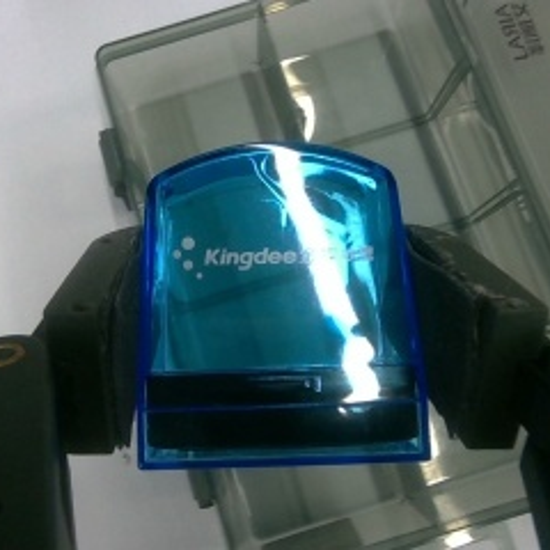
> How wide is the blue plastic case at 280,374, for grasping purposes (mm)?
48 mm
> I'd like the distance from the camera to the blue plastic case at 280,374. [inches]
3.4 in
